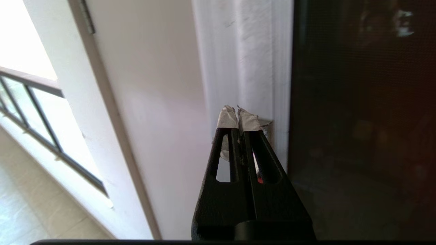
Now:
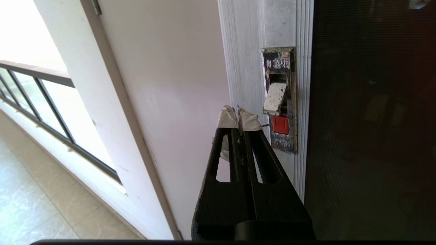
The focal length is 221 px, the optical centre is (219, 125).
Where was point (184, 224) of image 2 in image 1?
hidden
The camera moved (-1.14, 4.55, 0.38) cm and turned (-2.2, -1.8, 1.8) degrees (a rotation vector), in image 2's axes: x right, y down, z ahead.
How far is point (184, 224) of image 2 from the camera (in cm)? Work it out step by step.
Same point in image 1: hidden, so can't triangulate
Estimated depth ≈ 125.5 cm
